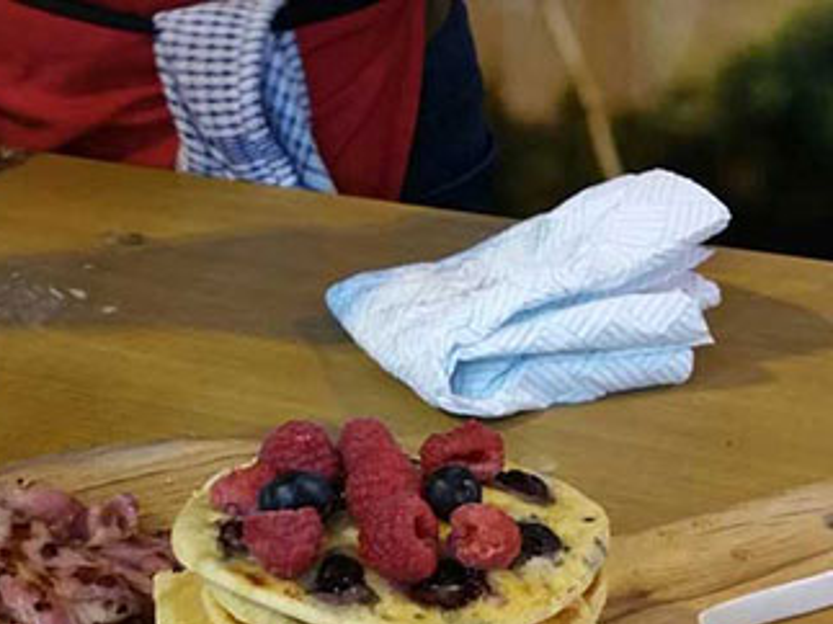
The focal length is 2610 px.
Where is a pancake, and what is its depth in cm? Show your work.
Location: (393, 604)
Opposite edges: (181, 563), (594, 578)
Size in the image = √((594 - 181)² + (578 - 563)²) = 413 px
Actual size ≈ 11.3 cm
Distance from the camera = focal length × actual size / size in the image = 2610 × 11.3 / 413 = 71.4 cm
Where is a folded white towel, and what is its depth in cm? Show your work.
Location: (548, 300)
Opposite edges: (362, 346), (723, 228)
Size in the image = √((723 - 362)² + (346 - 228)²) = 380 px
Actual size ≈ 14.7 cm
Distance from the camera = focal length × actual size / size in the image = 2610 × 14.7 / 380 = 101.0 cm
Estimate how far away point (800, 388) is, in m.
1.027
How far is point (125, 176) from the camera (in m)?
1.261
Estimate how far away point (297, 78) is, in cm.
121.2
